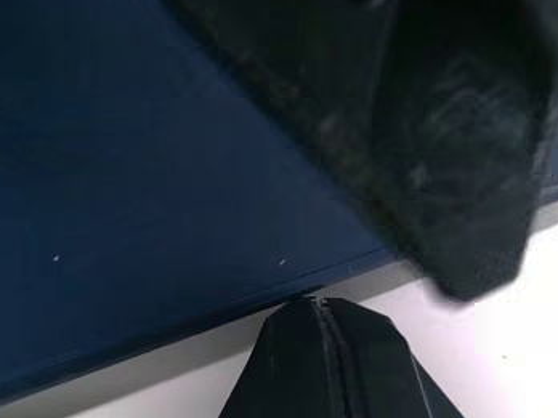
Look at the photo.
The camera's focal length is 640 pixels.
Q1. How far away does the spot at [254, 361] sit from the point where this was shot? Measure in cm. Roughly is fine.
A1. 7 cm

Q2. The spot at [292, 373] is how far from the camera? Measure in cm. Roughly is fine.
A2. 7 cm

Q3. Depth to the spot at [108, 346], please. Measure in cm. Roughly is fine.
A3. 8 cm

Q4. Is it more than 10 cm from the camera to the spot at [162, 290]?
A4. no

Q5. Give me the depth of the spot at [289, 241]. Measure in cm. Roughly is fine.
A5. 9 cm

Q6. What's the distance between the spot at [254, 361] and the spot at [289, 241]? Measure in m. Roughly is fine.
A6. 0.02 m

